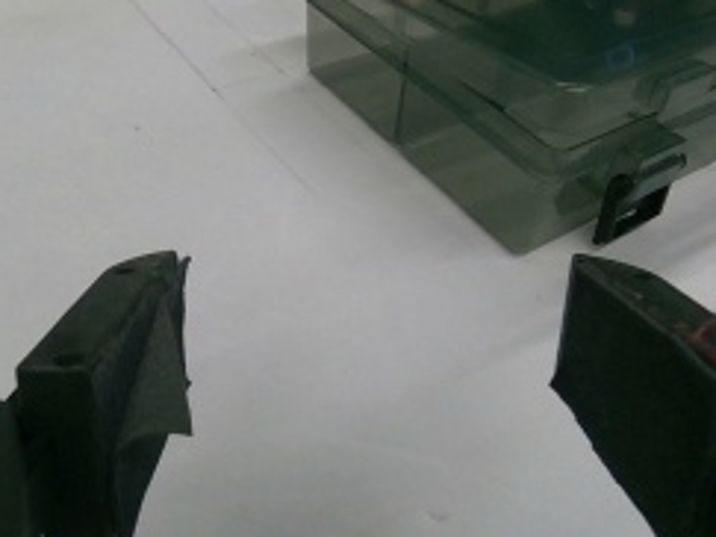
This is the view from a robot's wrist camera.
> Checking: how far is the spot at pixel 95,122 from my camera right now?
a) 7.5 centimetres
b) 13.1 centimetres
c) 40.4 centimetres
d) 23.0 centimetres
d)
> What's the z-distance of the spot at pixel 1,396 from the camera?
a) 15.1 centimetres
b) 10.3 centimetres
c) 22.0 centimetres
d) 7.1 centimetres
a)
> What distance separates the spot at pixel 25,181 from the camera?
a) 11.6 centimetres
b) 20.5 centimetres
b)
